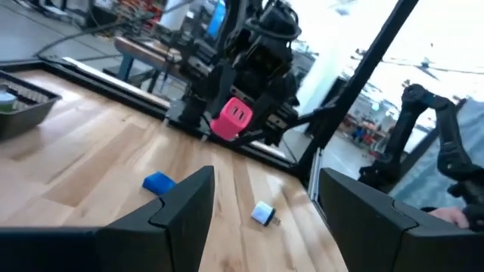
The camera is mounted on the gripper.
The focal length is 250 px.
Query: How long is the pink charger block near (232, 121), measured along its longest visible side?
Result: 50 millimeters.
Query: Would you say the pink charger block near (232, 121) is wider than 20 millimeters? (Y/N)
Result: Y.
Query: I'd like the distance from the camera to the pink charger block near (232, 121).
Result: 278 millimeters.
